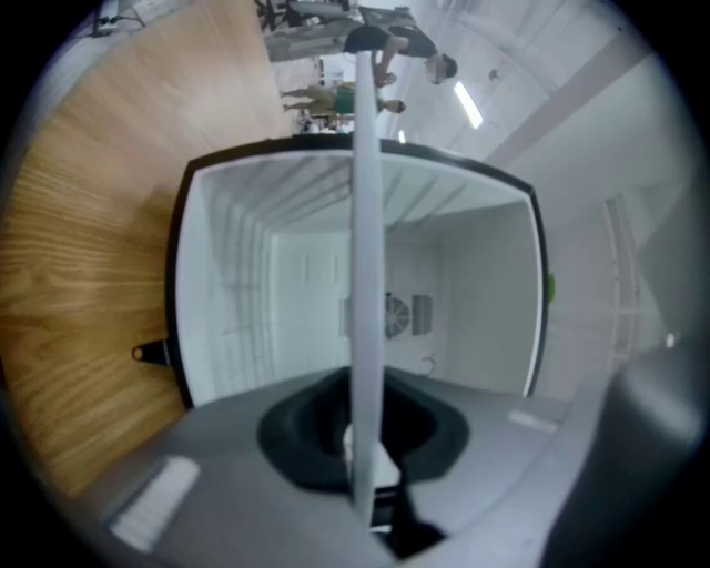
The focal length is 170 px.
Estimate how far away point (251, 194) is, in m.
0.173
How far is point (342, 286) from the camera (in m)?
0.328
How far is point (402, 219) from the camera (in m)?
0.260
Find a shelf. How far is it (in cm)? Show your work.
Location: (366, 223)
Endpoints: (351, 289), (384, 289)
Apparent size = 384 - 351 = 33 px
Physical size ~ 1.5 cm
Distance = focal length * physical size / apparent size = 170 * 1.5 / 33 = 7.7 cm
